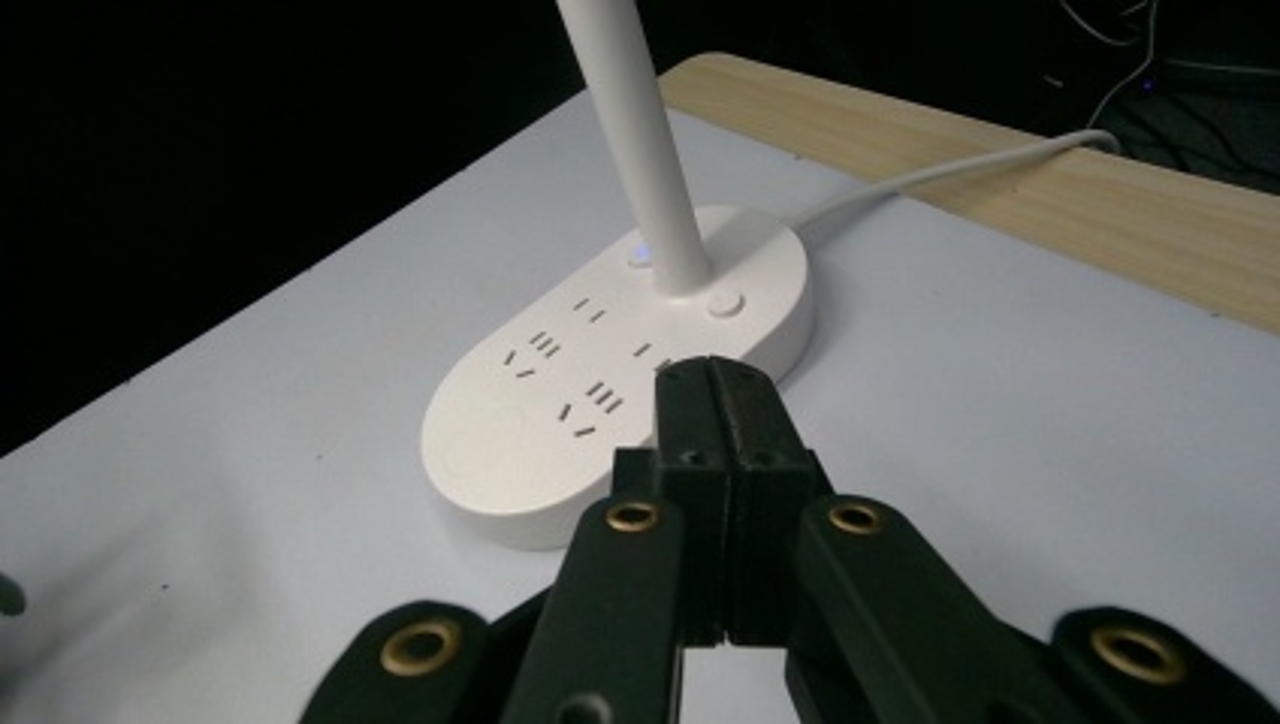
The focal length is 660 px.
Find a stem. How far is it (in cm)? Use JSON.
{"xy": [635, 137], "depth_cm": 21.8}
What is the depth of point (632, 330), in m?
0.27
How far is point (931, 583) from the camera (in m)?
0.06
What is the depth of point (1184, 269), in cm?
25.4
